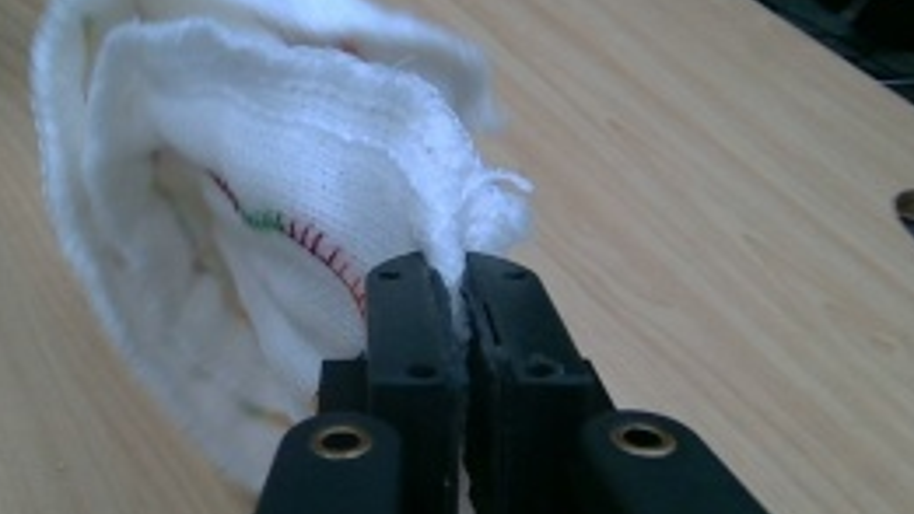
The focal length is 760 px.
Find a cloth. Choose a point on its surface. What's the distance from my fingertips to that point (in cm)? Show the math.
Where the fingertips would meet: at (443, 320), depth ≈ 11.2 cm
Cloth: at (257, 110), depth ≈ 13.7 cm
Ahead = object depth - fingertip depth = 13.7 - 11.2 = 2.5 cm
Right of the fingertips ≈ -3.1 cm
Down from the fingertips ≈ -3.6 cm
Distance = √(ahead² + right² + down²) = √(2.5² + (-3.1)² + (-3.6)²) = 5.4 cm
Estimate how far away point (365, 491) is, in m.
0.064
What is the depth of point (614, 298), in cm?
26.7
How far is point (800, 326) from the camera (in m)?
0.276
